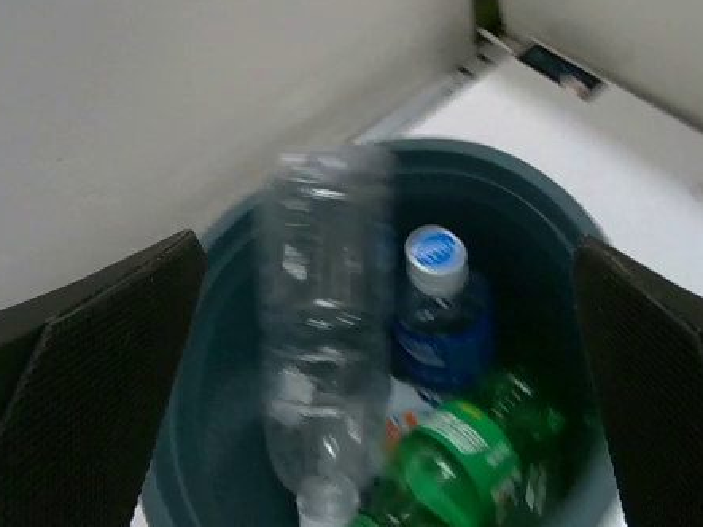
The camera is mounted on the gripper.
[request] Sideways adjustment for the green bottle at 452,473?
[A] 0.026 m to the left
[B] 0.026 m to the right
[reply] [B]
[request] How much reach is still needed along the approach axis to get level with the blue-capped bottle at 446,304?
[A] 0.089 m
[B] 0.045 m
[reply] [A]
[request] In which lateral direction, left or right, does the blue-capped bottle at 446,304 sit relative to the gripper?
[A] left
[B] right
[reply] [B]
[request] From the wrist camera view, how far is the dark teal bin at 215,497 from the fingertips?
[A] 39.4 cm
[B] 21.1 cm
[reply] [B]
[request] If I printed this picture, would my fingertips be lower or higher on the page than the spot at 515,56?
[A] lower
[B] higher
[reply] [A]
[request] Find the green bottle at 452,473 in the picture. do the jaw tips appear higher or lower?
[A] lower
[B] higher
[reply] [B]
